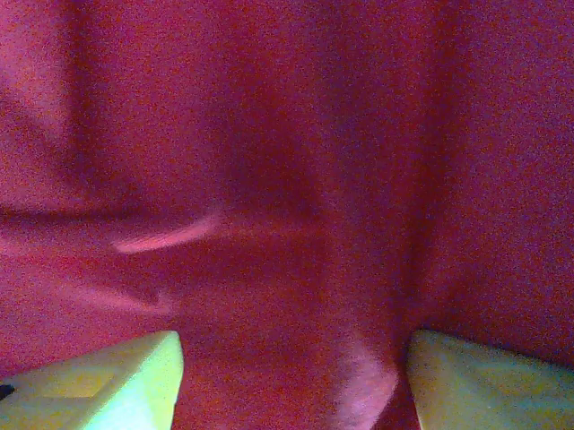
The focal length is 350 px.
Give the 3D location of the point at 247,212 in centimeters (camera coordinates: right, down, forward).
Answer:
(-1.1, -0.1, 9.0)

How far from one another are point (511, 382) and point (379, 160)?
0.053m

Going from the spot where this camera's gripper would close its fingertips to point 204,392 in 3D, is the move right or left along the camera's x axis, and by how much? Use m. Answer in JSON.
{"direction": "left", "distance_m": 0.027}

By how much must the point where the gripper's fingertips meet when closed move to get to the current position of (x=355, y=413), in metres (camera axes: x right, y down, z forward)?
(0.018, 0.021, 0.006)

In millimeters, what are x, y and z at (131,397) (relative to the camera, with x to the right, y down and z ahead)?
(-30, 34, 67)

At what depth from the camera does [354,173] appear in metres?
0.083

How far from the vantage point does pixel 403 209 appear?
8.5 centimetres

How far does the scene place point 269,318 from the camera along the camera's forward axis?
0.099 metres

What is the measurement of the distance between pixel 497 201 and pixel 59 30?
4.33 inches

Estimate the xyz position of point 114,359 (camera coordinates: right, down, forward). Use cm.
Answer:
(-3.7, 3.0, 7.5)

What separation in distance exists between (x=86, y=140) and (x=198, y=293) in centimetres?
5.1

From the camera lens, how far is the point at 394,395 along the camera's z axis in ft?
0.316

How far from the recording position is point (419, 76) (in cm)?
7.7

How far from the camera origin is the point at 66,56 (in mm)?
87

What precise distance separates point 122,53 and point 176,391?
8.7 cm

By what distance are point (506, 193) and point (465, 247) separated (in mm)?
15

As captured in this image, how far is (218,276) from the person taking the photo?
9.6 centimetres

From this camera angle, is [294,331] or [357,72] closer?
[357,72]

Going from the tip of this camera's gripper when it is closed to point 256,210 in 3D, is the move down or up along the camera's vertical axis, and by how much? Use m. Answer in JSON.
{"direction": "up", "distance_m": 0.037}

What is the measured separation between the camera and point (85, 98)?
0.089 meters

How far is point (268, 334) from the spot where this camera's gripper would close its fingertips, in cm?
1.0

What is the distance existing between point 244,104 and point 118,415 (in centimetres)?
7.0

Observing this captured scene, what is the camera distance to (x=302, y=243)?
8.9cm
